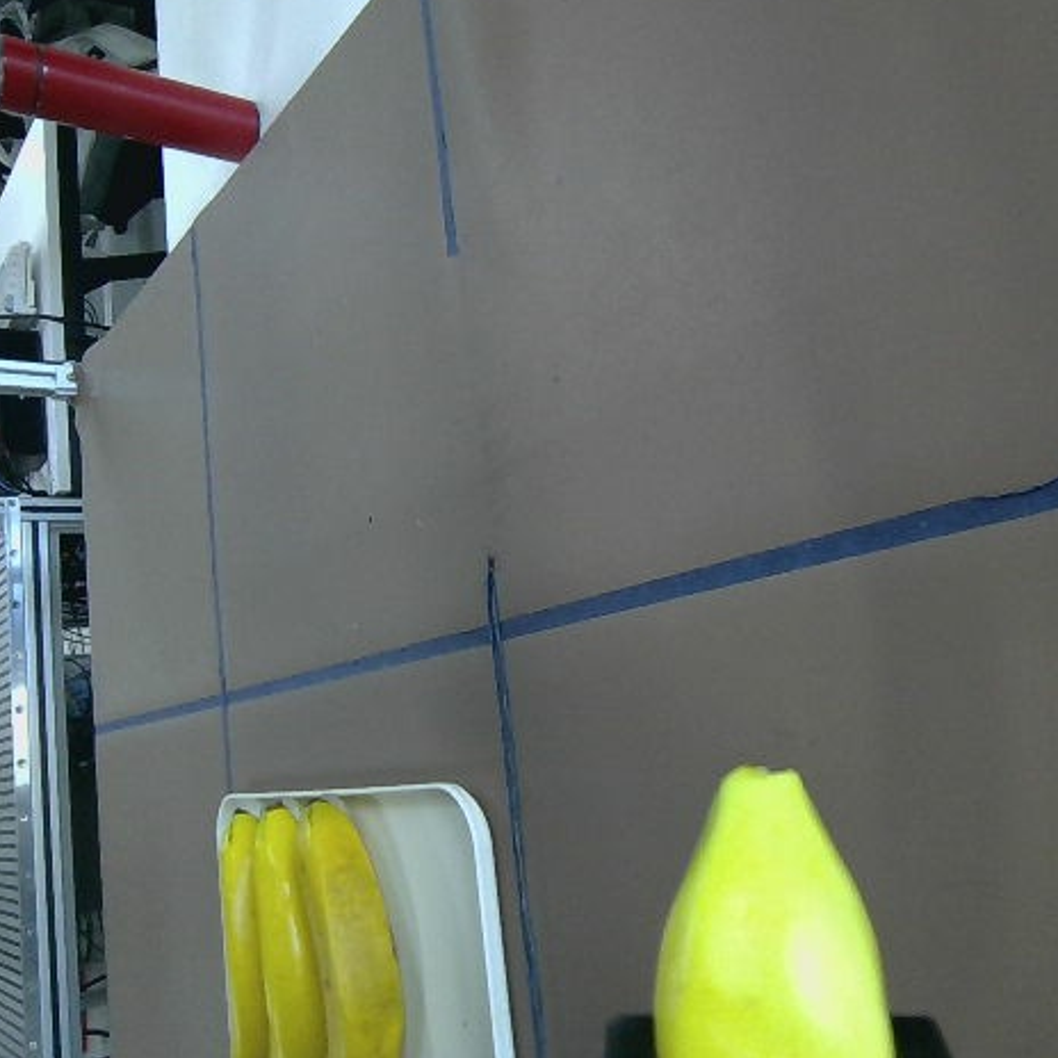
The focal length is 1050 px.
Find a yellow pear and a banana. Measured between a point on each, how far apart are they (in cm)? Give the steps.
Yellow pear: at (769, 974), depth ≈ 12.8 cm
Banana: at (359, 967), depth ≈ 59.2 cm
Offset in the image plane ≈ 27.7 cm
Depth offset = 59.2 − 12.8 = 46.4 cm
Straight-line distance = √(offset in the image plane² + depth offset²) = √(27.7² + 46.4²) = 54.0 cm
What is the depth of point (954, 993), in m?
0.335
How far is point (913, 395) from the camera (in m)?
0.349
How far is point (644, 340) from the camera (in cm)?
45.1
